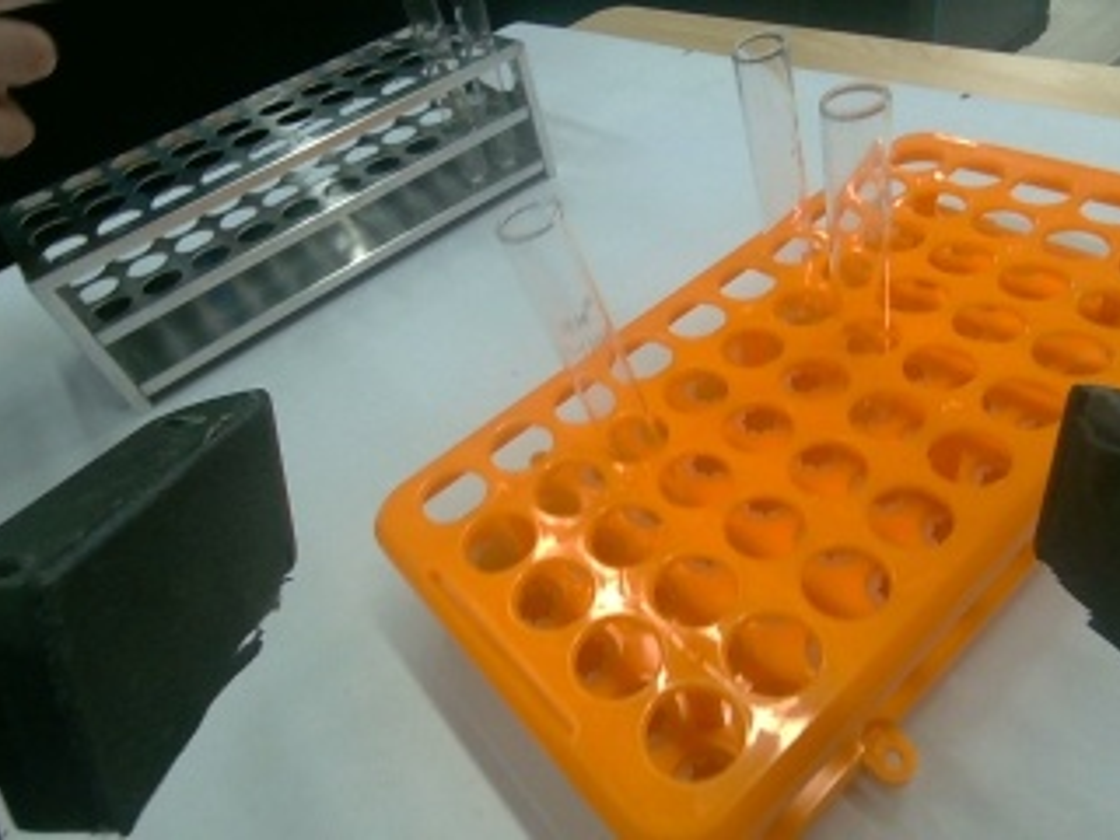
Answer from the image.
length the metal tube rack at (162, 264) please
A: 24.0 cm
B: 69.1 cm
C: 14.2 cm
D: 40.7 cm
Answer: A
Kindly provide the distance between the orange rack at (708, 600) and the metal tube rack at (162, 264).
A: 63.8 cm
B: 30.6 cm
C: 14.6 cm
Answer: B
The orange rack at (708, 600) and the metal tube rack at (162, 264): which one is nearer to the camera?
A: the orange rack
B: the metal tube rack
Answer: A
